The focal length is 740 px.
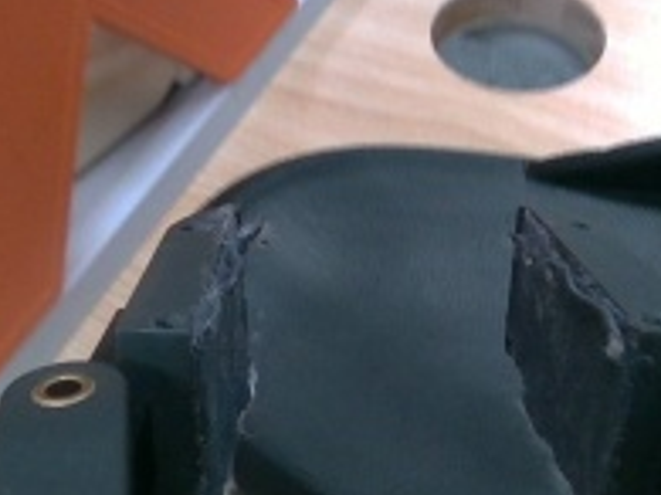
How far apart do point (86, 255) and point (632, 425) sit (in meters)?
0.127

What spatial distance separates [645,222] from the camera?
0.138 meters

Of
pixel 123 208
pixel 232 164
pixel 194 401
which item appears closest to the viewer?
pixel 194 401

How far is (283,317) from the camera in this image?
0.121m

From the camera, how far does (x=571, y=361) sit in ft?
0.288

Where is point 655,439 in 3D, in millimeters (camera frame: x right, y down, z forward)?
(33, 20, 76)

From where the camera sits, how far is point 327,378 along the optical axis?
4.27 inches

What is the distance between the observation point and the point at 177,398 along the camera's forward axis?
75 millimetres

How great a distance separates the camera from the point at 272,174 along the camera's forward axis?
0.156 meters

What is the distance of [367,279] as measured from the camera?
13.6 cm

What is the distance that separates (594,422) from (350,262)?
0.216 feet

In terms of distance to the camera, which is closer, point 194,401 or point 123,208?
point 194,401

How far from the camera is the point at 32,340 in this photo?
0.517ft

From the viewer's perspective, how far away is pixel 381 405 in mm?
103

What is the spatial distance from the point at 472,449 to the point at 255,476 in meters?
0.029

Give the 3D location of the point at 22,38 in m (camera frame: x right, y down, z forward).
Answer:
(-0.053, -0.036, 0.125)

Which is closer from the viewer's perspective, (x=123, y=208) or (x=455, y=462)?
(x=455, y=462)

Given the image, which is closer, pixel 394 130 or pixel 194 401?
pixel 194 401

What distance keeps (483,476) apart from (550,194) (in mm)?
67

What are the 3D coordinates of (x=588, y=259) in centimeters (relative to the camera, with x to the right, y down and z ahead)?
(3.1, 0.1, 8.9)

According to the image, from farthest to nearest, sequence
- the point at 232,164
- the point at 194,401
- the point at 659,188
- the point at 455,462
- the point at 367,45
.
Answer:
1. the point at 367,45
2. the point at 232,164
3. the point at 659,188
4. the point at 455,462
5. the point at 194,401

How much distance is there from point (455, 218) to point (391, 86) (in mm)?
78

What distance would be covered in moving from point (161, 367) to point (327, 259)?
0.215 feet
